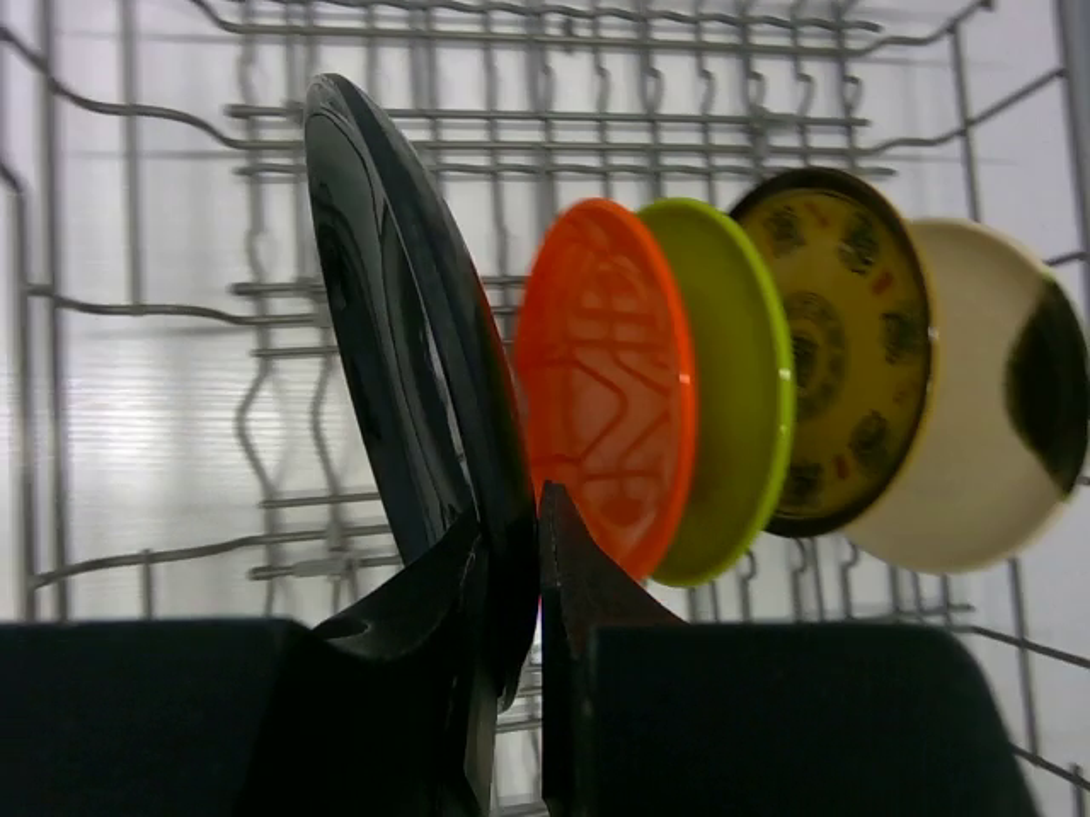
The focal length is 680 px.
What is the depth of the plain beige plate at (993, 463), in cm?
26.1
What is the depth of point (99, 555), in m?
0.295
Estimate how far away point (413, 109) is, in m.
0.326
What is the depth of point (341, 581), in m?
0.310
